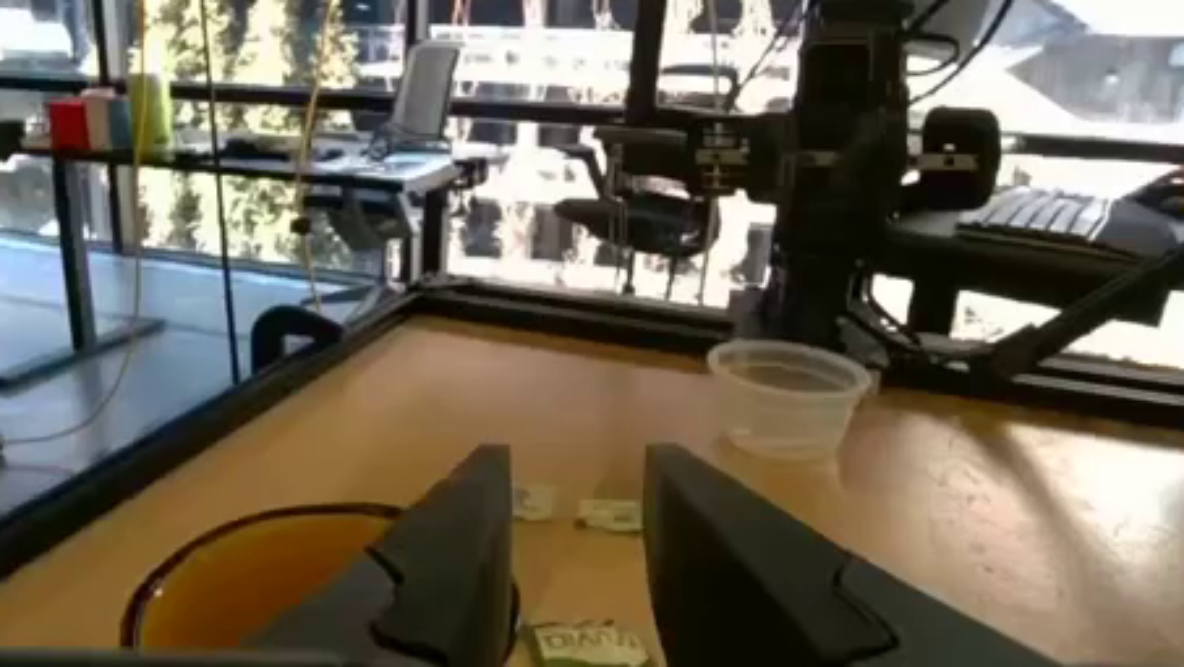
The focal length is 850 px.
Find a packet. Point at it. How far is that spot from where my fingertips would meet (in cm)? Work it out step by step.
Where the fingertips would meet: pixel (553, 478), depth ≈ 11.0 cm
Packet: pixel (592, 652), depth ≈ 36.5 cm
Forward = object depth − fingertip depth = 36.5 − 11.0 = 25.5 cm
Right of the fingertips ≈ 4.0 cm
Down from the fingertips ≈ 12.0 cm
Straight-line distance = √(forward² + right² + down²) = √(25.5² + 4.0² + 12.0²) = 28.5 cm
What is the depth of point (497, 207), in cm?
336.8
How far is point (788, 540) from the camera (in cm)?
7.4
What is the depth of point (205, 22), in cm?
355.0
